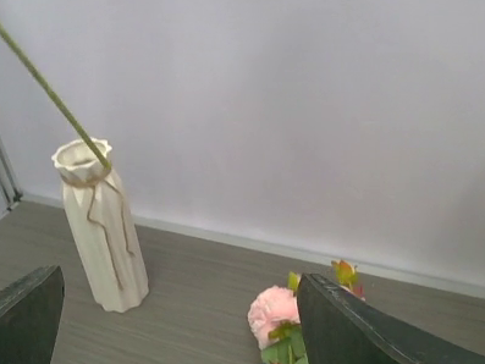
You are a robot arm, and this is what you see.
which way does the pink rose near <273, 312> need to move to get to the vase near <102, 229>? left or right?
Left.

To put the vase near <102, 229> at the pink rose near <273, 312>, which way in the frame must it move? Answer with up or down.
Down.

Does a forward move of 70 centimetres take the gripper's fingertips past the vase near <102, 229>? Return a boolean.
True

